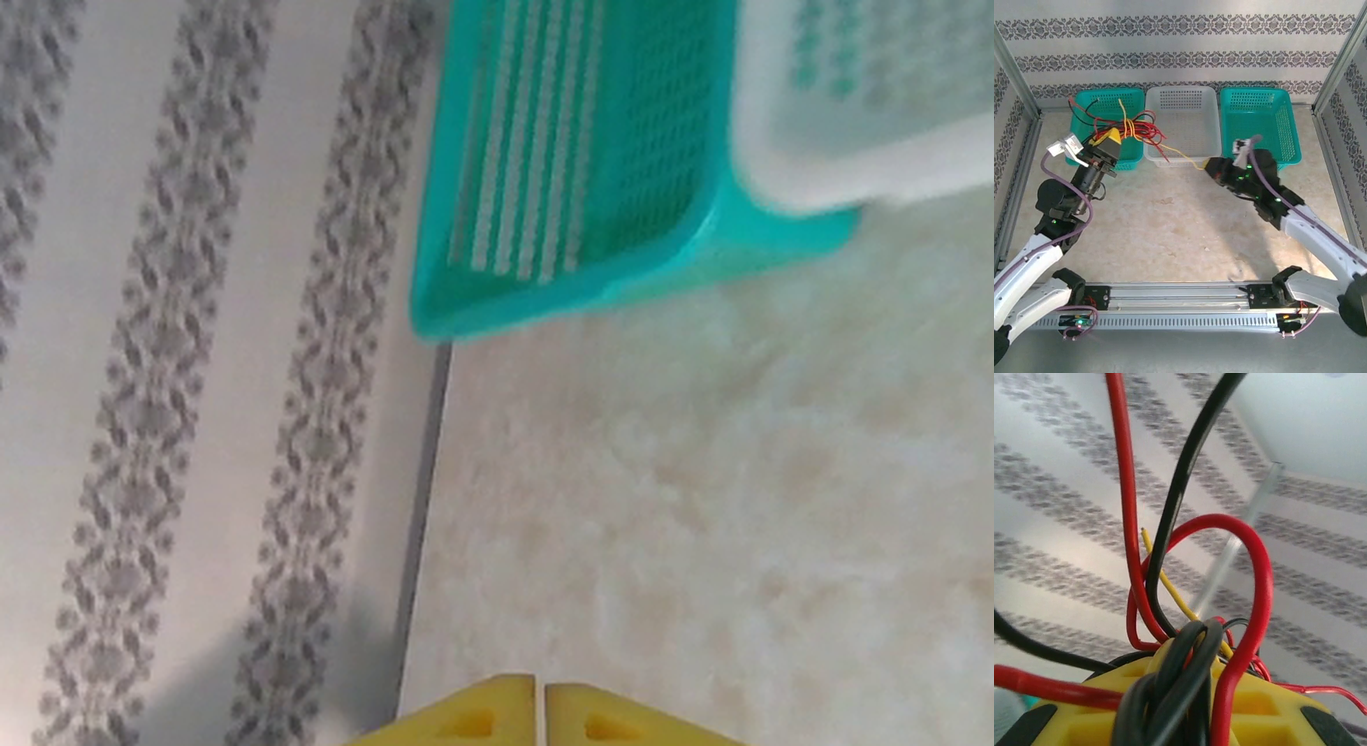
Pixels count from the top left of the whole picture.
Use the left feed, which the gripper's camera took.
Can you tell how far the tabletop located at (899, 512) is from the camera? A rough figure will do. Use a full sentence.
From where the picture was taken, the tabletop located at (899, 512) is about 329 millimetres away.

Find the depth of the spot at (727, 522). A rough figure will do. Use a full sentence.
The spot at (727, 522) appears at a camera distance of 408 millimetres.

Let me know the depth of the spot at (691, 184). A rough figure will do. Use a full sentence.
The camera's distance to the spot at (691, 184) comes out to 477 millimetres.

How much is the distance from the spot at (256, 293) to the tabletop located at (899, 512)? A rough figure will do. Use a full sentence.
The actual distance between the spot at (256, 293) and the tabletop located at (899, 512) is close to 538 millimetres.

Is it the spot at (816, 594) or the spot at (832, 56) that's closer to the camera? Use a full sentence.
In the depth comparison of the spot at (816, 594) and the spot at (832, 56), the closer one is the spot at (832, 56).

Which one's further back, the spot at (369, 532) or the spot at (551, 589)? Use a full sentence.
Of the spot at (369, 532) and the spot at (551, 589), the camera is farther from the spot at (369, 532).

Any idea how far the spot at (727, 522) is from the spot at (369, 532)? A rough figure will do. Use a full sentence.
As the crow flies, the spot at (727, 522) to the spot at (369, 532) is 416 millimetres.

